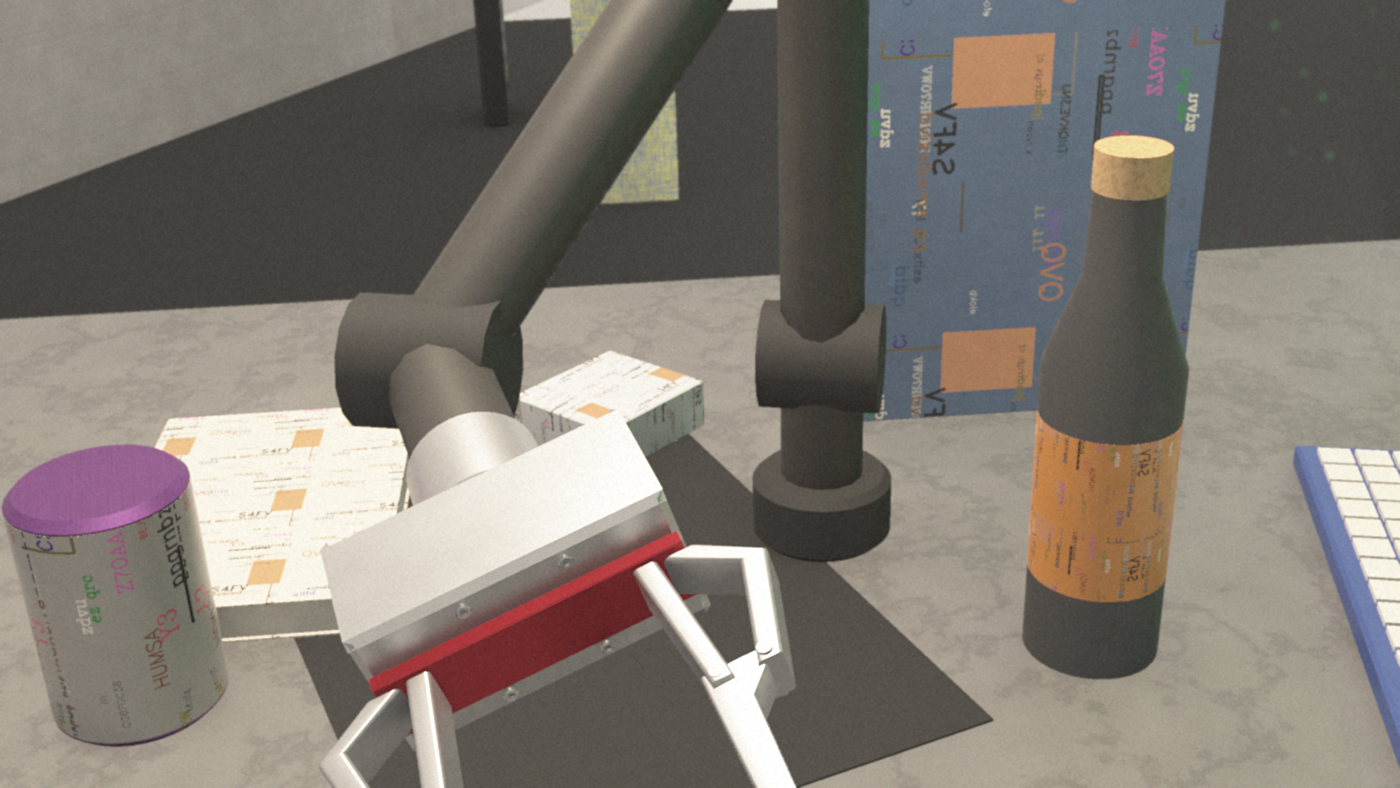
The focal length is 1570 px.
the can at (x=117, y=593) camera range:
63.0 cm
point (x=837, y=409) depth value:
75.5 cm
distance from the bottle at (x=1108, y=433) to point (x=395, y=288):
243.0 cm
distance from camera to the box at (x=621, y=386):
90.4 cm
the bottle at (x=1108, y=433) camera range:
63.5 cm
